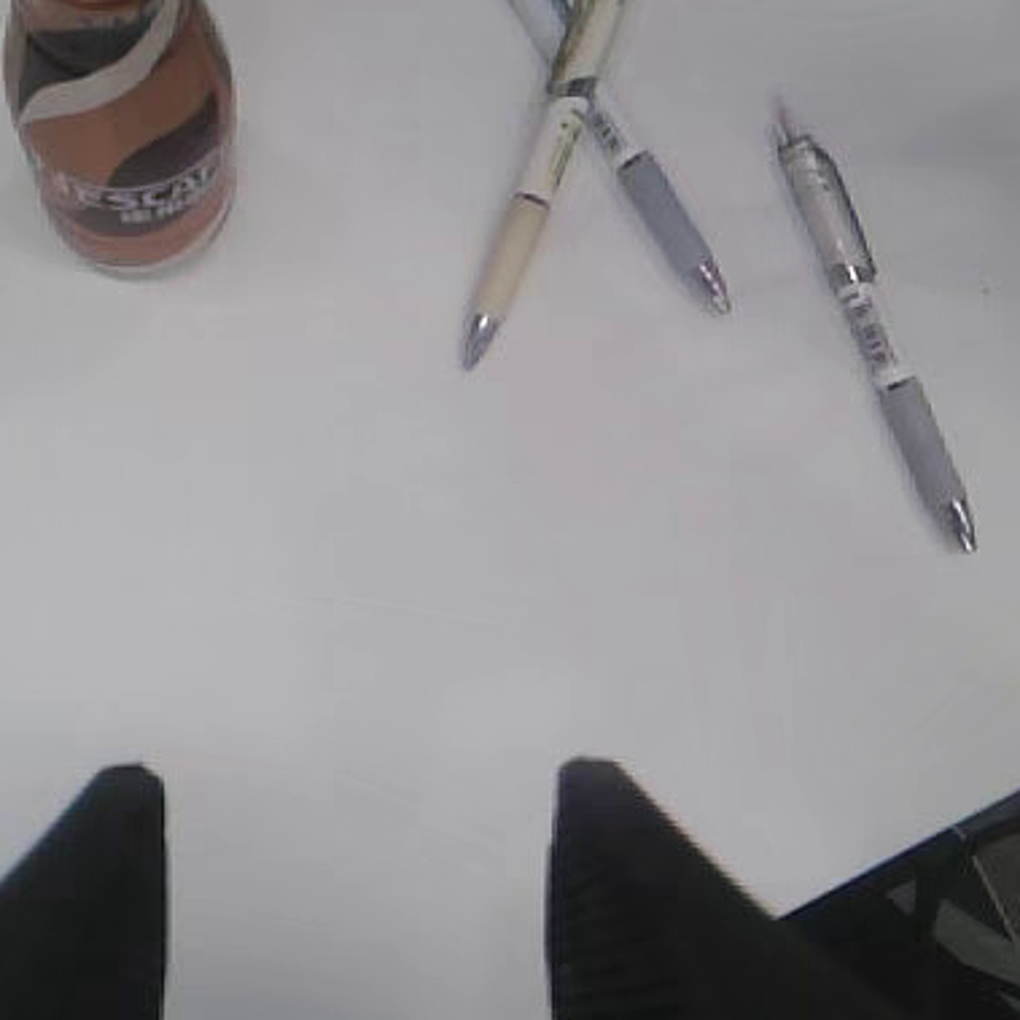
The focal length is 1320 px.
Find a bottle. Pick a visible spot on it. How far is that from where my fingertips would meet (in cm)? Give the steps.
Where the fingertips would meet: at (360, 858), depth: about 12.0 cm
Bottle: at (114, 55), depth: about 29.5 cm
Forward = object depth - fingertip depth = 29.5 - 12.0 = 17.5 cm
Right of the fingertips: about -5.1 cm
Down from the fingertips: about -13.3 cm
Distance = sqrt(forward^2 + right^2 + down^2) = sqrt(17.5^2 + (-5.1)^2 + (-13.3)^2) = 22.6 cm
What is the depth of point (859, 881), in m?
0.396
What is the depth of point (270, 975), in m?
0.376
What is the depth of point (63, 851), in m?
0.100
